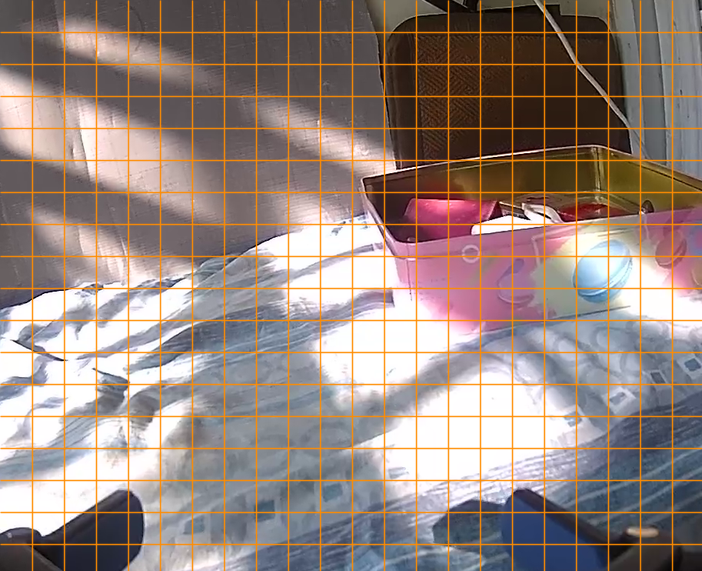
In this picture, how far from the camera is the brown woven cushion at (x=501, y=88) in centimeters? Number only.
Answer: 67.2
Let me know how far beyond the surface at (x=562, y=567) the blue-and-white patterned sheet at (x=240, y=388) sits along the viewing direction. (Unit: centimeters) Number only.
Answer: 25.7
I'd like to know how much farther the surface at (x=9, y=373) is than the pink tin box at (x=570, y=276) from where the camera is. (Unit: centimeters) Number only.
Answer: 5.6
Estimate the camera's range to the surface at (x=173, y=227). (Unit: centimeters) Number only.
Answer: 64.0
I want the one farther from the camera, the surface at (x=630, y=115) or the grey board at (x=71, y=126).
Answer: surface at (x=630, y=115)
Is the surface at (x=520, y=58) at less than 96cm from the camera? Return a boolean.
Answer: True
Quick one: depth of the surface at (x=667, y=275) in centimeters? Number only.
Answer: 37.8
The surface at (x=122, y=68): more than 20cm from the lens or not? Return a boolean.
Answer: True
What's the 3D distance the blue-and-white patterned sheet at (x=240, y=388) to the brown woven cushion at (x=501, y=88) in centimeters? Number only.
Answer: 51.3
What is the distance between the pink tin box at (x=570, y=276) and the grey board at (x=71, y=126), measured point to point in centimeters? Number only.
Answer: 52.8
